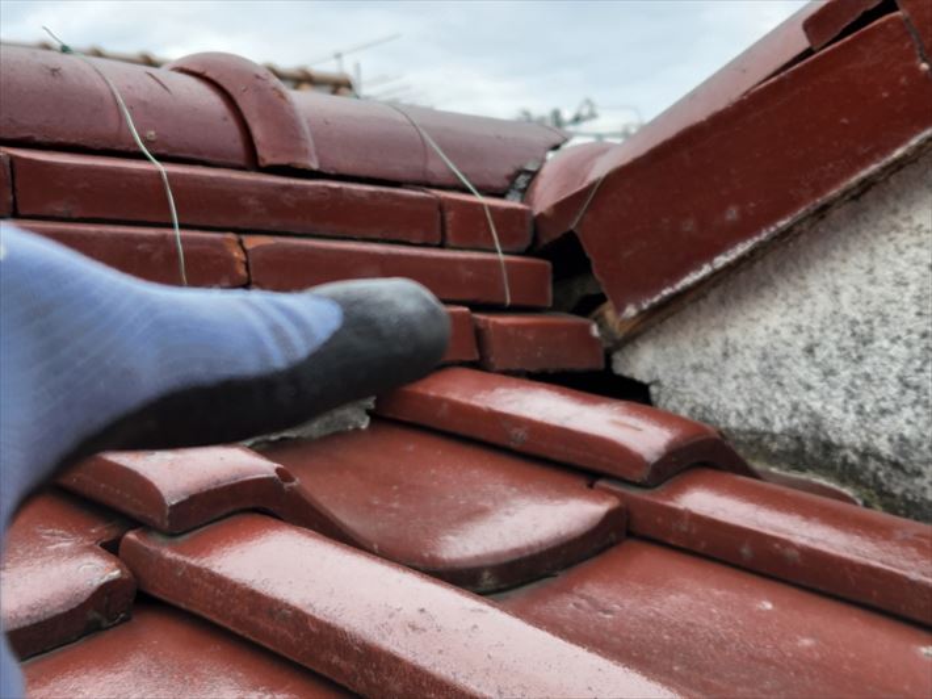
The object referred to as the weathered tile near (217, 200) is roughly 248 mm long.
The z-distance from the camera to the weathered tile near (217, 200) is 836 mm.
